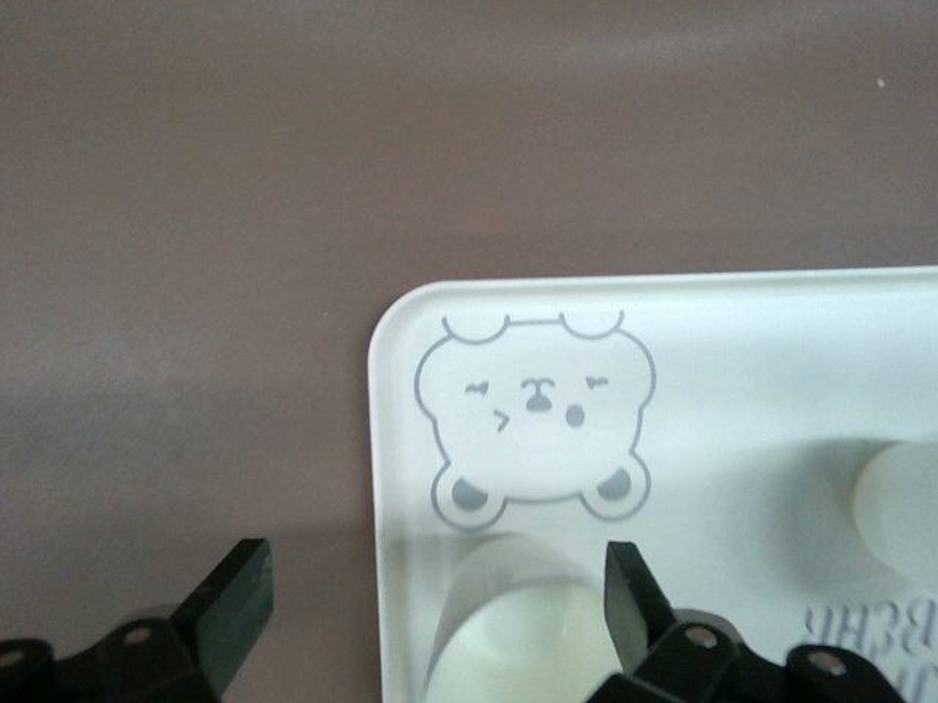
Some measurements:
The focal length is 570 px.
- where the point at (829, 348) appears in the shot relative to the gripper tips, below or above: above
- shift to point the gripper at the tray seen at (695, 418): right 11 cm, up 3 cm
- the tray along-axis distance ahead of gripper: 9 cm
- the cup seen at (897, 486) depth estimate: 23 cm
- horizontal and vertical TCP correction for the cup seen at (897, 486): right 18 cm, up 0 cm
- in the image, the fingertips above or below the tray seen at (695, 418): below
